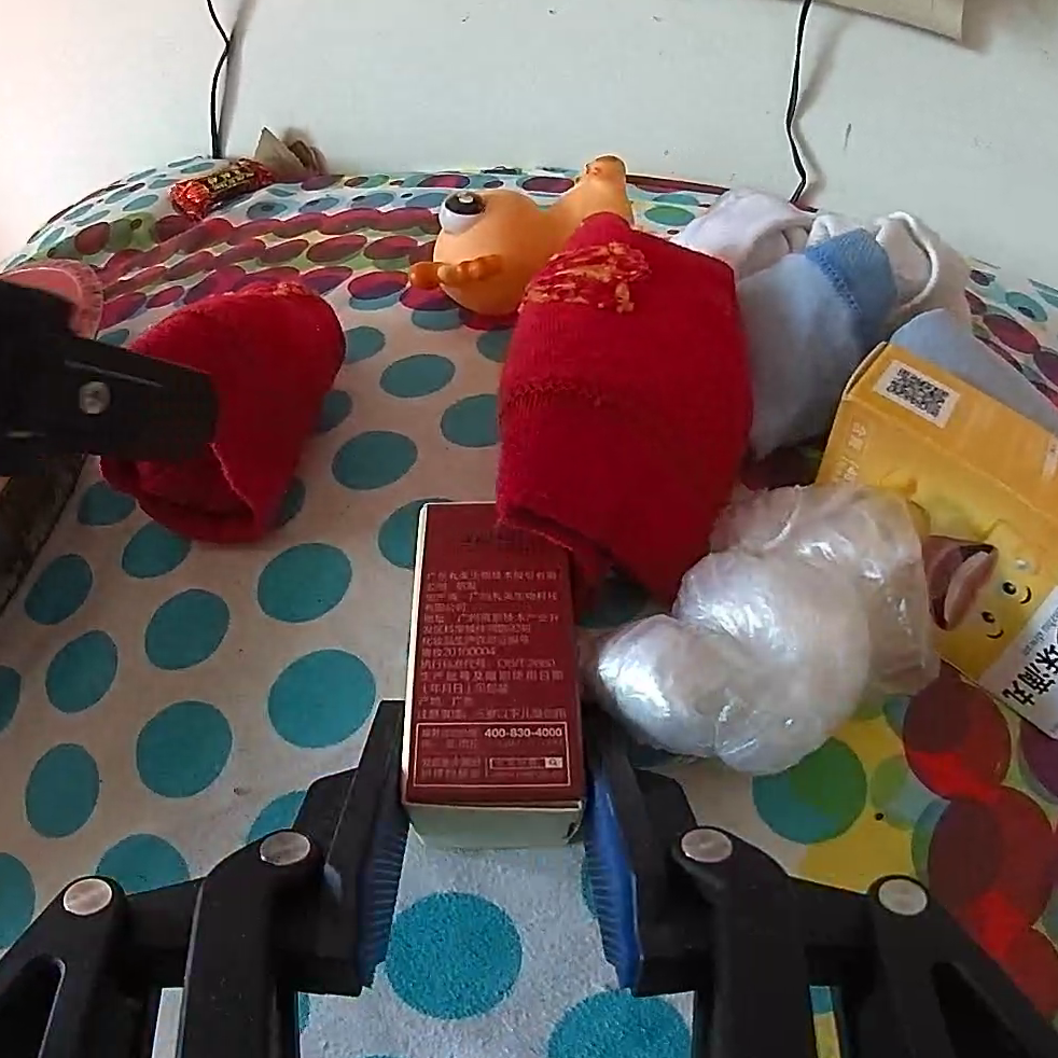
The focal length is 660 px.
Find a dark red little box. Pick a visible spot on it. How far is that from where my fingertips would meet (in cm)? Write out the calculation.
Where the fingertips would meet: pixel (497, 737), depth: about 12.9 cm
Dark red little box: pixel (492, 680), depth: about 10.4 cm
Ahead = object depth - fingertip depth = 10.4 - 12.9 = -2.5 cm
Right of the fingertips: about -0.1 cm
Down from the fingertips: about -1.6 cm
Straight-line distance = sqrt(ahead^2 + right^2 + down^2) = sqrt((-2.5)^2 + (-0.1)^2 + (-1.6)^2) = 3.0 cm
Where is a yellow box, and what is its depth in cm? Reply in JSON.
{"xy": [1055, 505], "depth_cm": 8.9}
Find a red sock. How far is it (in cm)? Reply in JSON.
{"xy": [624, 378], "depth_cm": 12.8}
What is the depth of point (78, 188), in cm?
44.8
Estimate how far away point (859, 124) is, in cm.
23.4
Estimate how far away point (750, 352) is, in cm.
15.1
